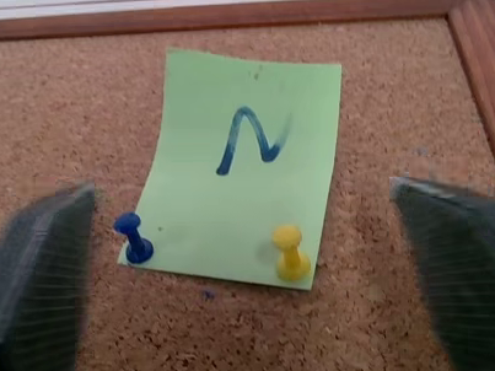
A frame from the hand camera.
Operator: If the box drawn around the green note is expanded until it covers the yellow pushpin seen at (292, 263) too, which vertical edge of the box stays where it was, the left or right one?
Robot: left
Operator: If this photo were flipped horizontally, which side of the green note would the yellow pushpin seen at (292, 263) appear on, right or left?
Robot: left
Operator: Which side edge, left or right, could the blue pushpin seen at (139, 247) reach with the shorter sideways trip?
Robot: left
